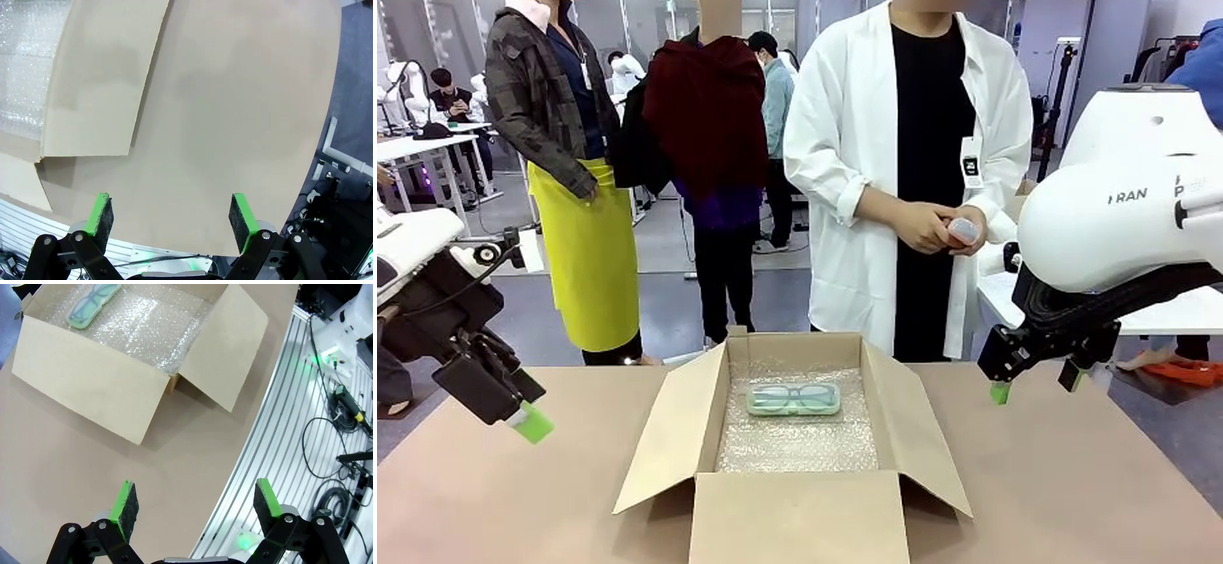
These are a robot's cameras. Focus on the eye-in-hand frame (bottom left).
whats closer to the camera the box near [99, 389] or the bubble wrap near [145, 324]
box
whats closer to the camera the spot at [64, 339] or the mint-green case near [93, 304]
spot at [64, 339]
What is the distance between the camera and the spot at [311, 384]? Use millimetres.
636
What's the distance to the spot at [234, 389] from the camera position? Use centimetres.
35.9
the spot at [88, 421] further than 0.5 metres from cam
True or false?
False.
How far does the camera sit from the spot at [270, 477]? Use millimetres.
565
